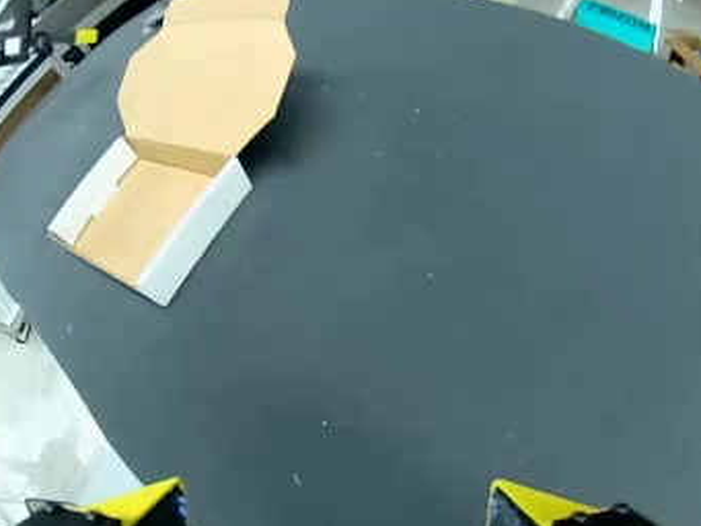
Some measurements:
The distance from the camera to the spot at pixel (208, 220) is 37.0 cm.
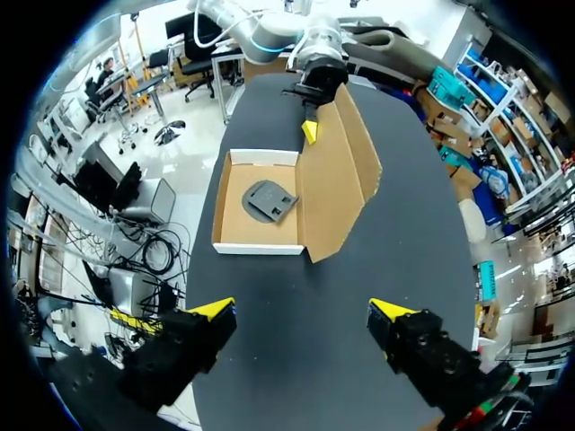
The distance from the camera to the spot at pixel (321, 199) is 25.7 cm.
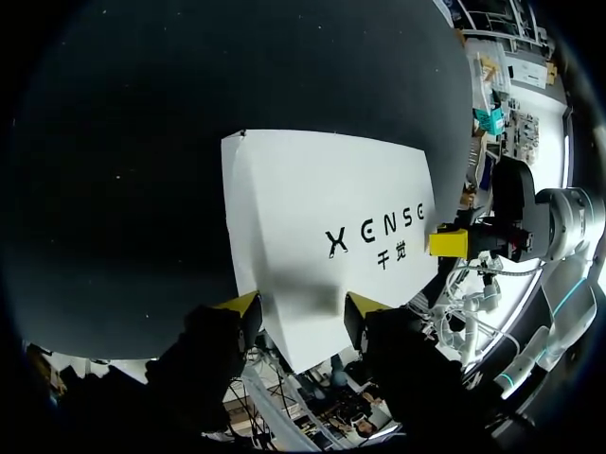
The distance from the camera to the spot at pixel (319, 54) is 12.2 cm.
